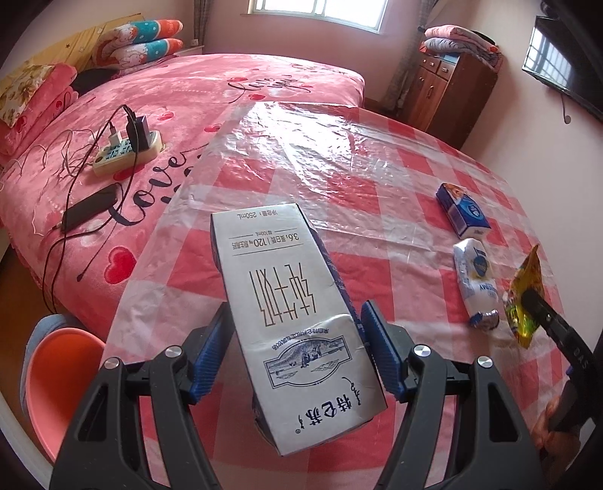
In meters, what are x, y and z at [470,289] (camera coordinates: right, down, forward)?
(0.153, 0.038, 0.161)

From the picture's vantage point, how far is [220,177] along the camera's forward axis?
22.1 cm

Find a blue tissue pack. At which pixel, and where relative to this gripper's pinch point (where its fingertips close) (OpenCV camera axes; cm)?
(463, 211), offset (19.0, -7.5, 8.3)

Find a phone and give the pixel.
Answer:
(89, 213)

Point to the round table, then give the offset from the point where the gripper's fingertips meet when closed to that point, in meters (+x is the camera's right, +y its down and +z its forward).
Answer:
[339, 150], offset (0.055, -0.161, 0.151)

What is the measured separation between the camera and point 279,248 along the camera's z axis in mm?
119

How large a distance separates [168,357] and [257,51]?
2810 mm

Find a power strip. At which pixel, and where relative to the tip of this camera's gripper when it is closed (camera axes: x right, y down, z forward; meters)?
[126, 150], offset (-0.368, -0.241, 0.233)

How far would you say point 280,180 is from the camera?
22.9 centimetres

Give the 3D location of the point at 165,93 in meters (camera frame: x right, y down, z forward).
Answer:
(-0.492, -0.566, 0.612)

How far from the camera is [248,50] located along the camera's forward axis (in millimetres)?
1813

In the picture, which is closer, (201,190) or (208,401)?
(208,401)

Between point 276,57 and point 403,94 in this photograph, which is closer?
point 276,57

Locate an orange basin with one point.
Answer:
[63,377]

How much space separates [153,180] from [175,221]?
24.1 centimetres

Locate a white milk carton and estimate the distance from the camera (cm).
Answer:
(286, 301), 10.3 cm

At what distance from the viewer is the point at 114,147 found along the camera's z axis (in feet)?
1.205

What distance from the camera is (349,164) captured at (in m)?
0.264

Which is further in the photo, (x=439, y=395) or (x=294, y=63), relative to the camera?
(x=294, y=63)

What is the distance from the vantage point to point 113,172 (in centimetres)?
35.2

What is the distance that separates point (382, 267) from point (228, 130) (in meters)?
0.266

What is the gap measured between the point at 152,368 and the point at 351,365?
80 mm

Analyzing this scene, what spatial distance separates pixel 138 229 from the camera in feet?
0.887
